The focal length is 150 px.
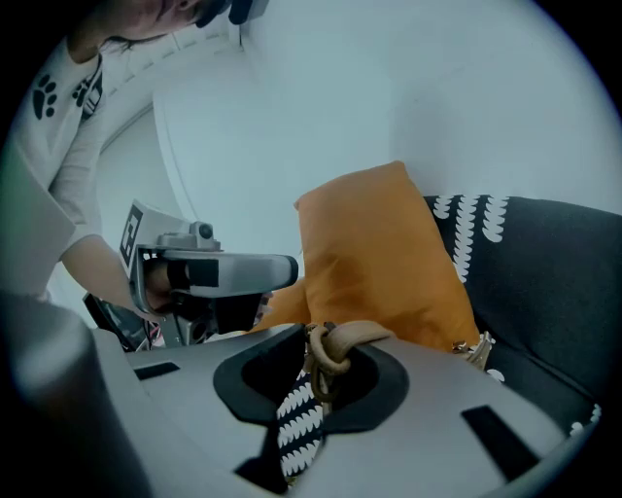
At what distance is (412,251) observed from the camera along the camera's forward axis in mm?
265

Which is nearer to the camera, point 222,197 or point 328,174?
point 328,174

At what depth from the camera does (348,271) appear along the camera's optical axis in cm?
30.5

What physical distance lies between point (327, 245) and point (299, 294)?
0.21m

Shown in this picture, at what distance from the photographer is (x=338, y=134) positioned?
608mm

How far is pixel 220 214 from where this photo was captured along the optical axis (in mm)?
1209

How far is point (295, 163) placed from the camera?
963 millimetres

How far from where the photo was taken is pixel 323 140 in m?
0.73

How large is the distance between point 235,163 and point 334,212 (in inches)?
47.42

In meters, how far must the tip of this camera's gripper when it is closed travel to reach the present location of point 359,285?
0.21

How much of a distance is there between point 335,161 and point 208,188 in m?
1.13

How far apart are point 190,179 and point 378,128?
1500 mm

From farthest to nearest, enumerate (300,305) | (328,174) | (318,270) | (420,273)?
(328,174)
(300,305)
(318,270)
(420,273)

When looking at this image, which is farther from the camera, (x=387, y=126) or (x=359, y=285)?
(x=387, y=126)

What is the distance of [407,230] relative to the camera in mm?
278

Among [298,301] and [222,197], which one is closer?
[298,301]

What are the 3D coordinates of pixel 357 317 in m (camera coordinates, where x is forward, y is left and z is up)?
(0.282, -0.093, -0.133)

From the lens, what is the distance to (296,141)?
2.828ft

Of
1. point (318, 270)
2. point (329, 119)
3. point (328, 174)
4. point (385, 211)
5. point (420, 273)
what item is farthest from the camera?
point (328, 174)

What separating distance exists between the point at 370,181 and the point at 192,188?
1495 mm

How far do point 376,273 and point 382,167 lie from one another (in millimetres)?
311

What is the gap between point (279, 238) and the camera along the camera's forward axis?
134.7 centimetres

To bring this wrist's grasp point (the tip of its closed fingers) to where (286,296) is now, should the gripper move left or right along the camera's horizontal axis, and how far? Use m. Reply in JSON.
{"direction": "left", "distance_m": 0.081}

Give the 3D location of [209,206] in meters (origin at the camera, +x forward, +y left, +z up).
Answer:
(1.160, 0.946, 0.430)

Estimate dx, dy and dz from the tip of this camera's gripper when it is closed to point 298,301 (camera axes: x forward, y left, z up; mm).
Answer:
(352, 36, -101)

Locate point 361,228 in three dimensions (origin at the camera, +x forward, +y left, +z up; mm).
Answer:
(311, -108, 55)

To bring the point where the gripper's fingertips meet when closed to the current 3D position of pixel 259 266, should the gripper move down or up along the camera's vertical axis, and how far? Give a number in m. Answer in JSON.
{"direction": "up", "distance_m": 0.043}
